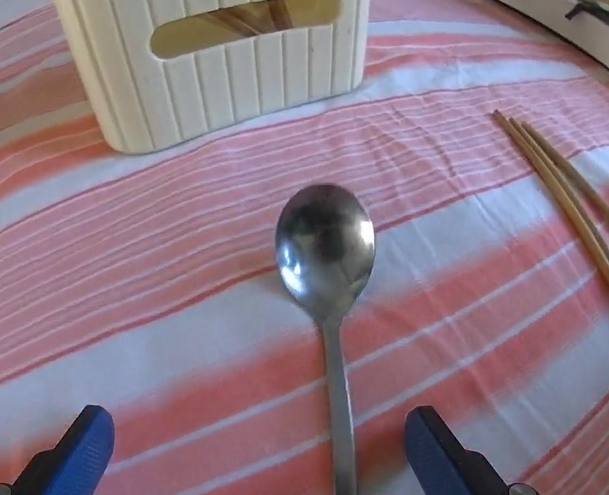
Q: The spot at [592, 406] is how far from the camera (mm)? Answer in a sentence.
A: Looking through the camera, the spot at [592, 406] is about 117 millimeters away.
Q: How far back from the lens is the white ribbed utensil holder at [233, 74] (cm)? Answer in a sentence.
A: Along the camera's viewing axis, the white ribbed utensil holder at [233, 74] is 18 centimeters out.
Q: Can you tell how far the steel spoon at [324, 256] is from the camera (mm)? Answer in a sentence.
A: The depth of the steel spoon at [324, 256] is 135 millimeters.
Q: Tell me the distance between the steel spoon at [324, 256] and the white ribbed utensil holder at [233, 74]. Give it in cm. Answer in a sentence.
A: The straight-line distance between the steel spoon at [324, 256] and the white ribbed utensil holder at [233, 74] is 11 centimeters.
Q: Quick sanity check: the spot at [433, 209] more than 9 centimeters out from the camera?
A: Yes.
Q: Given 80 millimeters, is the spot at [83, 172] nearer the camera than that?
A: No.
